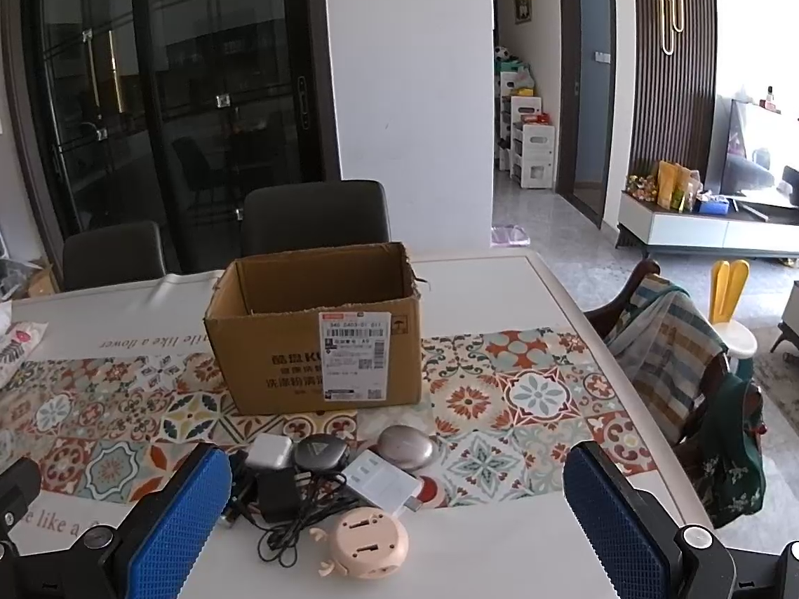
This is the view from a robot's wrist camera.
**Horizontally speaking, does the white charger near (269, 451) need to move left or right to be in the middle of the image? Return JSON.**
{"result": "right"}

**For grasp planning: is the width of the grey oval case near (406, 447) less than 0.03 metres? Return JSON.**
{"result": false}

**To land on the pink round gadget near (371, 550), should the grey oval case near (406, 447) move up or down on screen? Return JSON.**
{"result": "down"}

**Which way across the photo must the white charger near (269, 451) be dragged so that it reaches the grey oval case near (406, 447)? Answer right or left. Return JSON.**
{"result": "right"}

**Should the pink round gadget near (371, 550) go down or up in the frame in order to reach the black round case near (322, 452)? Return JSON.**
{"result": "up"}

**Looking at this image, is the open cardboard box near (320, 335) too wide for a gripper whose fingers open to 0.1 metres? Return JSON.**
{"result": true}

